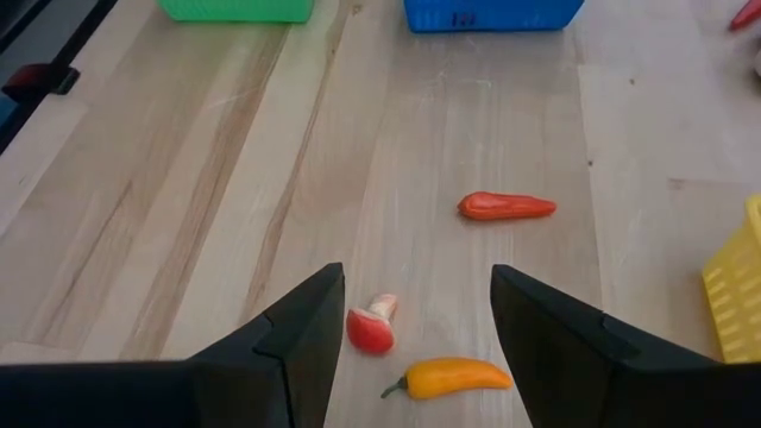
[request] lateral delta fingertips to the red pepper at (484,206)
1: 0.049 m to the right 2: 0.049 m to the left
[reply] 1
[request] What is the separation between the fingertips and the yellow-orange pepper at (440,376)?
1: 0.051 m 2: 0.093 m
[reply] 2
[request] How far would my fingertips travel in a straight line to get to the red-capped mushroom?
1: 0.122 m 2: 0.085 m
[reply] 2
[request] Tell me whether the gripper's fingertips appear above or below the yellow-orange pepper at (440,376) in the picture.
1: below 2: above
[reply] 2
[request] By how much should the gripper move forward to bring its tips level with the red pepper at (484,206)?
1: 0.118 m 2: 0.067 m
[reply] 1
